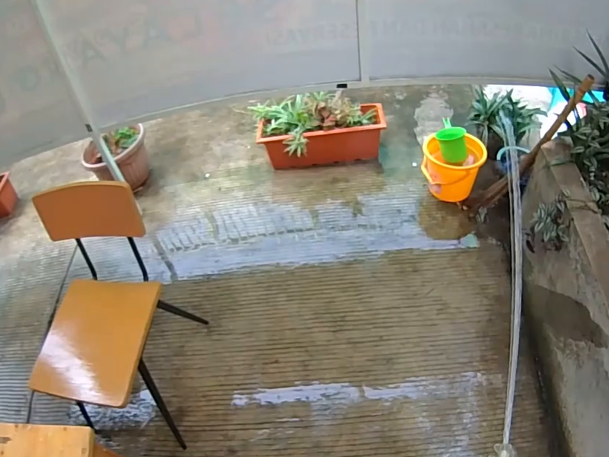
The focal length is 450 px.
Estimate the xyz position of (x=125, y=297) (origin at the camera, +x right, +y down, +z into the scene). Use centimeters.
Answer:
(-60.5, 20.4, 140.9)

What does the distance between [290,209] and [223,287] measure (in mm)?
524

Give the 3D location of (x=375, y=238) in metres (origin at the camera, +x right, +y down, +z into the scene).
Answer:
(0.324, 0.044, 2.038)

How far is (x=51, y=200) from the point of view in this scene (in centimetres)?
128.4

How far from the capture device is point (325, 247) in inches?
80.73

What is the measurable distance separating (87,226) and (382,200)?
54.71 inches

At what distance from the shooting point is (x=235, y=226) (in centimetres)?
222.4

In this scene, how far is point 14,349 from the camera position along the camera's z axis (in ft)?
6.348

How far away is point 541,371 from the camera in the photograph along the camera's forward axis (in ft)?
4.605

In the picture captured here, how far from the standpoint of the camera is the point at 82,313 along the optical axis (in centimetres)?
141.4

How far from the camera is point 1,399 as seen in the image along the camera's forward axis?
5.672 ft

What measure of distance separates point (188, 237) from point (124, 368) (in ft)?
3.594

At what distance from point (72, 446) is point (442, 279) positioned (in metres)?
1.529

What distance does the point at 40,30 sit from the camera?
151.7 centimetres

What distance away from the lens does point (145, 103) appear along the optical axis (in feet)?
6.312

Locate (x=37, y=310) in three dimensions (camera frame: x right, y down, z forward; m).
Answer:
(-1.469, 0.359, 2.098)
